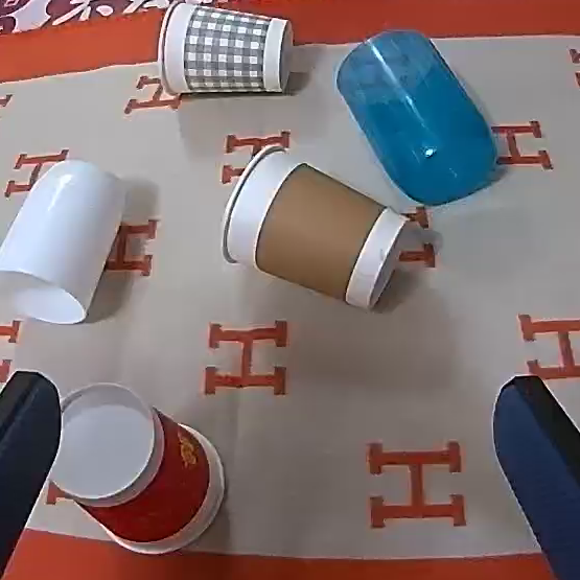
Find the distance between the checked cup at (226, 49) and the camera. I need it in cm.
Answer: 45.0 cm
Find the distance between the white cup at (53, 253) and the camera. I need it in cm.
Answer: 35.8 cm
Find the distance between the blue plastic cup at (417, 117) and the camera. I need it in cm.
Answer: 37.6 cm
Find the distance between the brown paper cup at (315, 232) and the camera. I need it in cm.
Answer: 33.0 cm
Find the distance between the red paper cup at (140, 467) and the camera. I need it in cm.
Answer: 24.8 cm
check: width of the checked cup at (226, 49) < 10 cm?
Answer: yes
